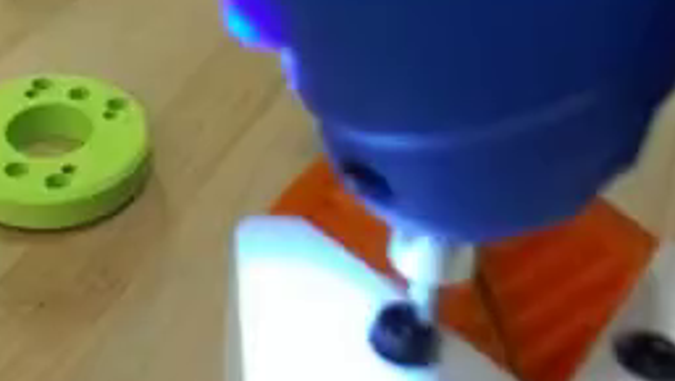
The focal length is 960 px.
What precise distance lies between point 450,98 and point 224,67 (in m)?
0.392

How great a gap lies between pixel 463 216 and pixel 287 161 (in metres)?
0.318

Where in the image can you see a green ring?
(48, 148)

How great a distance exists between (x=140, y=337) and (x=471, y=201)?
25.4 centimetres

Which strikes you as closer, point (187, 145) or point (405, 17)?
point (405, 17)

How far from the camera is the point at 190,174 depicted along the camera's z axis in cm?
42.8

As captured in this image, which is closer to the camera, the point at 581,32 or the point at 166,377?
the point at 581,32

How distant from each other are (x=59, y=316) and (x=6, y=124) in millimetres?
98

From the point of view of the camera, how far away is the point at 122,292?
372mm

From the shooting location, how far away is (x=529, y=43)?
0.108 meters

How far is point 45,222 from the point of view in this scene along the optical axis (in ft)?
1.252

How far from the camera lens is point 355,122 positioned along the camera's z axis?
0.121 metres

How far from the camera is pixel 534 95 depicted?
0.113 m

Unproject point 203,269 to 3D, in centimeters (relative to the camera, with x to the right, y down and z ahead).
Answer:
(-5.4, 3.2, 38.8)

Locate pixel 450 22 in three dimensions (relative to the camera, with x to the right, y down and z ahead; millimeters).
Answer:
(12, -18, 106)

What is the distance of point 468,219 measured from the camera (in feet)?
0.423

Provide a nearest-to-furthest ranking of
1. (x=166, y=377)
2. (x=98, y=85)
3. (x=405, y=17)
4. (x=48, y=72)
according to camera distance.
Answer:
(x=405, y=17)
(x=166, y=377)
(x=98, y=85)
(x=48, y=72)

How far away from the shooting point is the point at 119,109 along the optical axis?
42.7 cm
